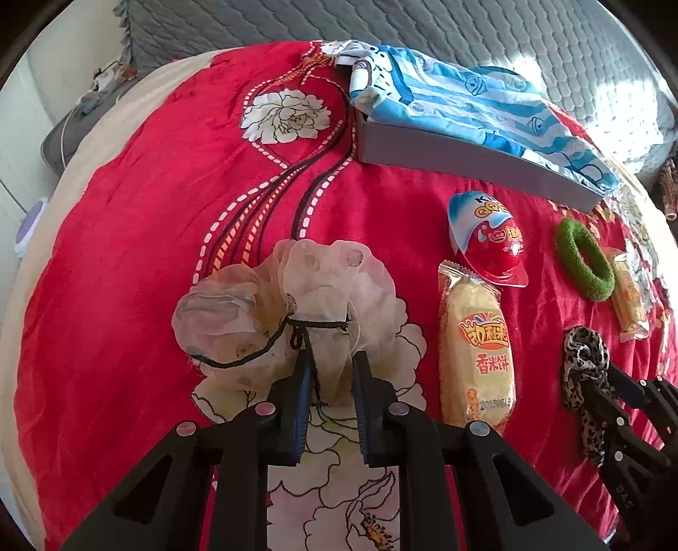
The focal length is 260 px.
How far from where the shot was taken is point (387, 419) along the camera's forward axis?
69mm

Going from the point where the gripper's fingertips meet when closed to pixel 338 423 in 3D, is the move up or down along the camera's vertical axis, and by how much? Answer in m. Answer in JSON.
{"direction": "down", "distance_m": 0.024}

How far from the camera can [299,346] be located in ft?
0.348

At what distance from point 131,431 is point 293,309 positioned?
11.5 centimetres

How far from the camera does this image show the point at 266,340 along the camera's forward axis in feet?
0.343

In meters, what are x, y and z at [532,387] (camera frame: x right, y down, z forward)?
(0.117, 0.057, 0.114)

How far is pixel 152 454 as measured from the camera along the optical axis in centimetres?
4.8

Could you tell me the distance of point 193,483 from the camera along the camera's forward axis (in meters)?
0.044

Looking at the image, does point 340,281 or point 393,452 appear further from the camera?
point 340,281

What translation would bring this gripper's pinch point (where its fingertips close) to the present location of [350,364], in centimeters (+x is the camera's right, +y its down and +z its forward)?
(0.7, -0.4, -2.5)

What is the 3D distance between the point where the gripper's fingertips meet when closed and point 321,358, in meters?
0.028

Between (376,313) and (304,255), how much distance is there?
0.039m

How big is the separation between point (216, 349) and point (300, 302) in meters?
0.042

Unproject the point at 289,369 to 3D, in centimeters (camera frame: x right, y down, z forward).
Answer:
(-1.9, 3.3, 10.3)

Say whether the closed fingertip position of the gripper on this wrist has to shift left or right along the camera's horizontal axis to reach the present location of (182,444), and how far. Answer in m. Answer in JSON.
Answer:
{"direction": "left", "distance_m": 0.041}

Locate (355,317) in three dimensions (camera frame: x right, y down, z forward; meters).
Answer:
(0.008, 0.011, 0.105)

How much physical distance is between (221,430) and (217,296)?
0.061 meters

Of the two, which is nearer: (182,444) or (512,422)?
(182,444)

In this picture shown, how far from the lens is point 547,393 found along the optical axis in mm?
110

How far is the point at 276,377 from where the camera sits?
0.332ft

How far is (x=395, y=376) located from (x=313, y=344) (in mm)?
43

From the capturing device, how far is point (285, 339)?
10.5 cm

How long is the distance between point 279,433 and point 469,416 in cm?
7.8

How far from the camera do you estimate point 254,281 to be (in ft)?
0.374
